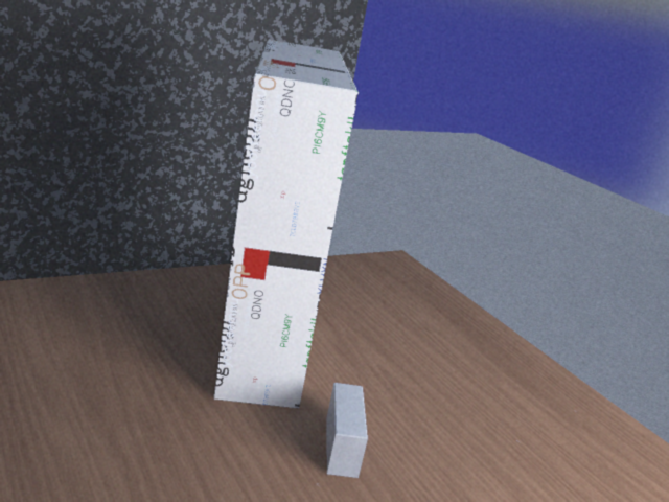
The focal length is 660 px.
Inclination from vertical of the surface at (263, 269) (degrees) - 0°
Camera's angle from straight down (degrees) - 67°
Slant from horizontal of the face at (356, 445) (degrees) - 90°
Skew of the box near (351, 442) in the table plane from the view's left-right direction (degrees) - 89°
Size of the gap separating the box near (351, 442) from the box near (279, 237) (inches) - 1 inch
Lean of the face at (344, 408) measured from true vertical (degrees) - 90°
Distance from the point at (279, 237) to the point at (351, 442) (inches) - 6 inches
